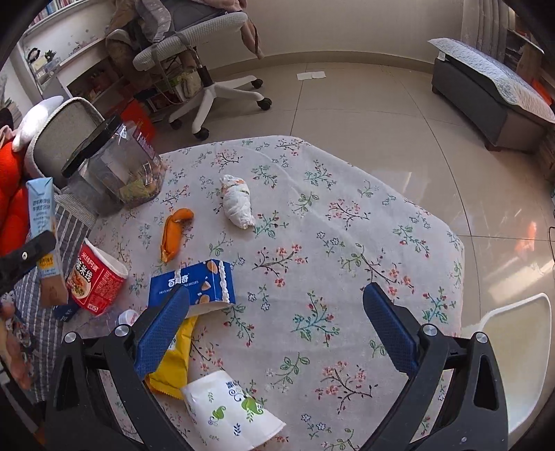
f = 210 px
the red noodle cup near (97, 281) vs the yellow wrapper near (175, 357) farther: red noodle cup
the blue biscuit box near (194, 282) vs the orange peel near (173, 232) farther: orange peel
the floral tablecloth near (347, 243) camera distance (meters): 0.23
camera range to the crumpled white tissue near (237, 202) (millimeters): 255
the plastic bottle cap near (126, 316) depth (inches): 8
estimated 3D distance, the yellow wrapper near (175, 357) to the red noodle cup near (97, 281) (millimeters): 154
